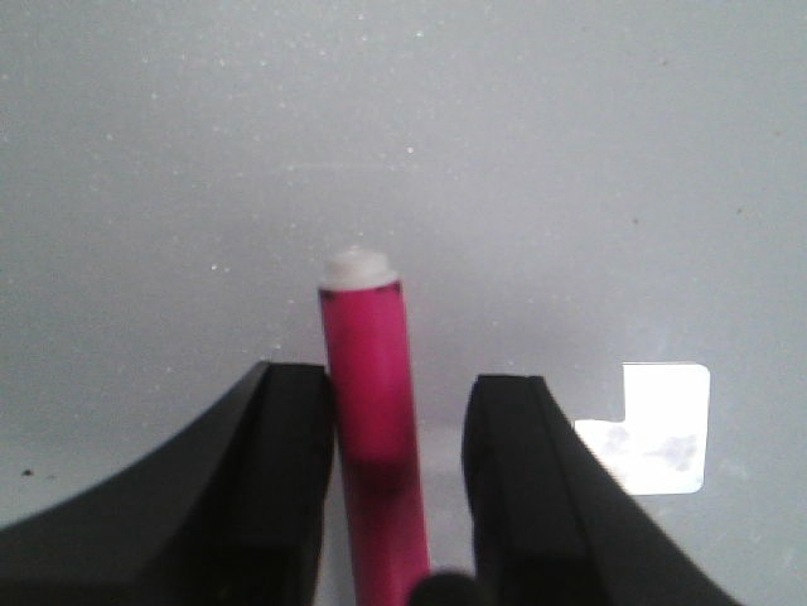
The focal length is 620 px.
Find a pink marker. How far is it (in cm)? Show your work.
Position in the image: (359, 293)
Endpoints: (338, 431), (414, 422)
Size in pixels = sqrt((414 - 338)^2 + (431 - 422)^2) = 77 px
True size: about 1.4 cm
Distance = focal length * true size / size in pixels = 620 * 1.4 / 77 = 11.3 cm
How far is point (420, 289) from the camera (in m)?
0.126
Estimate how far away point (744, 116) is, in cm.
12.5
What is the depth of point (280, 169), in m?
0.122
